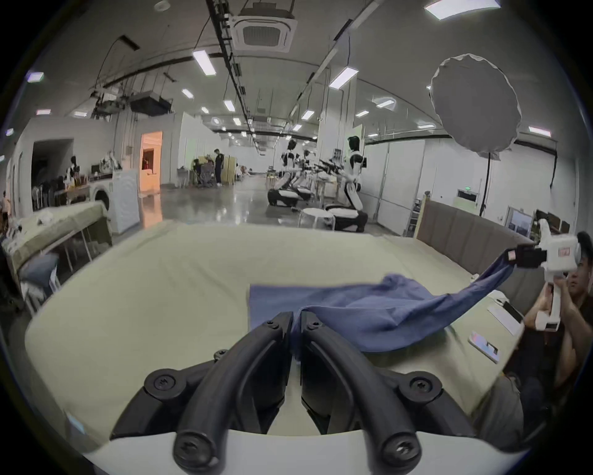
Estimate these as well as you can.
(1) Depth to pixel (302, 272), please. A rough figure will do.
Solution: 61 cm
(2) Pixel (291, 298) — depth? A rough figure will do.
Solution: 46 cm
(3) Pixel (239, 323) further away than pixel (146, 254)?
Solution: no
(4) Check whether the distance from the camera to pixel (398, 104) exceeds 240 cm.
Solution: yes
